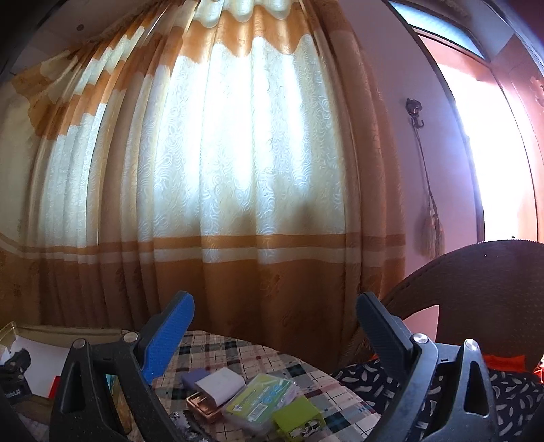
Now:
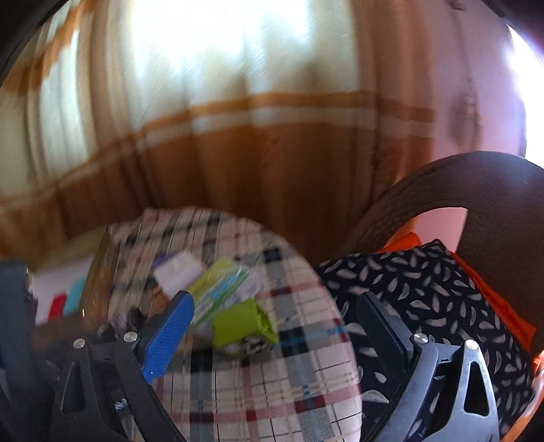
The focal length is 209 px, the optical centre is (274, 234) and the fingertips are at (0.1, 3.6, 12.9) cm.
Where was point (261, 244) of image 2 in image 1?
[283, 364]
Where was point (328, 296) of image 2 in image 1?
[350, 390]
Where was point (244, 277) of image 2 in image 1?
[287, 385]
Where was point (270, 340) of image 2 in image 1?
[322, 422]
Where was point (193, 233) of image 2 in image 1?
[213, 354]
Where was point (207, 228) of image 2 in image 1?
[227, 351]
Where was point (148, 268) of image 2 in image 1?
[171, 380]
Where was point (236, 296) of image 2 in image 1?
[284, 400]
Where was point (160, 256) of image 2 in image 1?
[183, 371]
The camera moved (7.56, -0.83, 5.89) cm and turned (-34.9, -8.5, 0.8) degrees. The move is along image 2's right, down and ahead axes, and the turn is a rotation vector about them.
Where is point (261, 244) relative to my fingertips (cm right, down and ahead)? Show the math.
Same point in image 1: (283, 364)
Lens distortion: significant, but it mostly cancels in the depth
Without the rotation = (283, 364) rotated by (34.9, 8.5, -0.8) degrees = (312, 223)
Shift in x = 312 − 261 = 51 px
Pixels from centre = 312 − 274 = 38 px
Depth = (focal length × move right − pixels from centre × move ahead) ÷ shift = (209 × 7.56 − 38 × 5.89) ÷ 51 = (1580.04 − 223.82) ÷ 51 = 1356.22 ÷ 51 = 26.6 cm
Right of the camera = (x − centre x) × depth ÷ focal length = (261 − 274) × 26.6 ÷ 209 = -1.7 cm
Down from the camera = (y − centre y) × depth ÷ focal length = (244 − 234) × 26.6 ÷ 209 = 1.3 cm
From the fingertips = (right, down, depth) − fingertips = (-1.7, 1.3, 26.6) − (0.1, 3.6, 12.9) = (-1.8, -2.3, 13.7) cm
Would closing now pinch that exact spot? no
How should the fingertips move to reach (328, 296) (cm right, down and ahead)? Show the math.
Same point in image 1: (350, 390)
Lens distortion: too large to triangulate
Depth by eye ≈ 18.5 cm
Right of the camera ≈ 5.1 cm
Down from the camera ≈ 5.8 cm
From the fingertips = (right, down, depth) − fingertips = (5.1, 5.8, 18.5) − (0.1, 3.6, 12.9) = (5.0, 2.2, 5.6) cm
Would closing now pinch that exact spot? no
